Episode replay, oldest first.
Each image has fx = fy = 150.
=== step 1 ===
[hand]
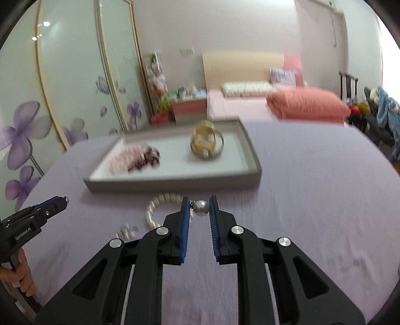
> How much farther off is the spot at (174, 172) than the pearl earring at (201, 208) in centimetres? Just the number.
16.0
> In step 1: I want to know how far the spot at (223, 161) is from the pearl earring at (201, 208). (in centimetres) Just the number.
17.5
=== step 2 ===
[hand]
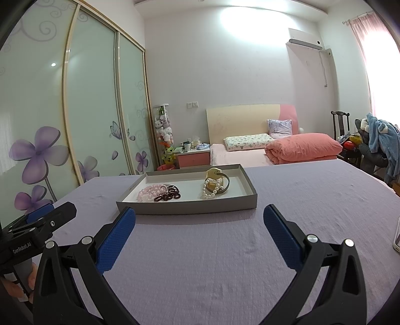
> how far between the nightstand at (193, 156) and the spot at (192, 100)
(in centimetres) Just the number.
87.6
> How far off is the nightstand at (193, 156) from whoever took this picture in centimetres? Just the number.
211.5
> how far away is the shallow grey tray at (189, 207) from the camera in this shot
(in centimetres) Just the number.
30.7
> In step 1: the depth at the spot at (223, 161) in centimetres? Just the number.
28.5
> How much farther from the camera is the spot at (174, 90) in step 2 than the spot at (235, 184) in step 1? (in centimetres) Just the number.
199.2
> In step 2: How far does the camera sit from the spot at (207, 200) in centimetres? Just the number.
30.0
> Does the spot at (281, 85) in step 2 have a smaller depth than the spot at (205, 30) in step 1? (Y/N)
N
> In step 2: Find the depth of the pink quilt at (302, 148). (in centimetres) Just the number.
107.5
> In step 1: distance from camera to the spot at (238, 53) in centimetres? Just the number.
166.0
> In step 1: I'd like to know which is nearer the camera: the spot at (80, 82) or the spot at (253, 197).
spot at (253, 197)
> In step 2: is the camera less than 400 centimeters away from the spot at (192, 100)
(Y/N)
Y
